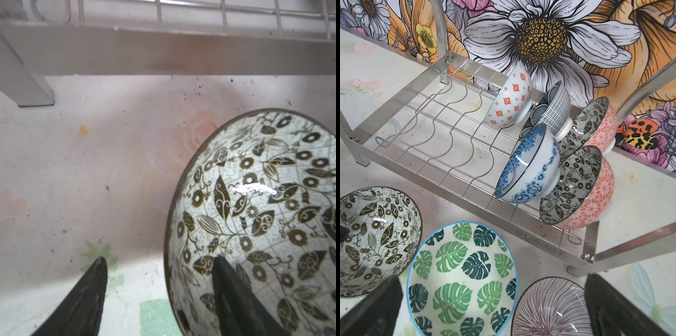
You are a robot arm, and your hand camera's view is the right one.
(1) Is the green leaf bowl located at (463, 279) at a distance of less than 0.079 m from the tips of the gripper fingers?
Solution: no
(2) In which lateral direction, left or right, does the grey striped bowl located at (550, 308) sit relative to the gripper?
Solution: right
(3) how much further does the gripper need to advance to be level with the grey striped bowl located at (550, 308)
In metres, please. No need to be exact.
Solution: 0.08 m
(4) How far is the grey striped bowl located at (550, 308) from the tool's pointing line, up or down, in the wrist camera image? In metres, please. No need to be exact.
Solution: down: 0.16 m
